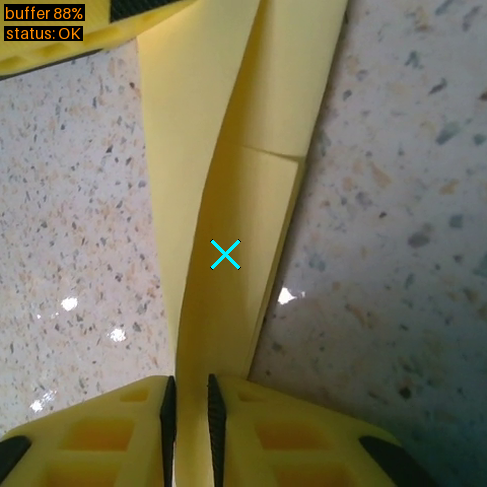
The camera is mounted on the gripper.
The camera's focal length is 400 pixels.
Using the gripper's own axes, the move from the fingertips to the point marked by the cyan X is 7 mm right, 31 mm up and 11 mm forward.
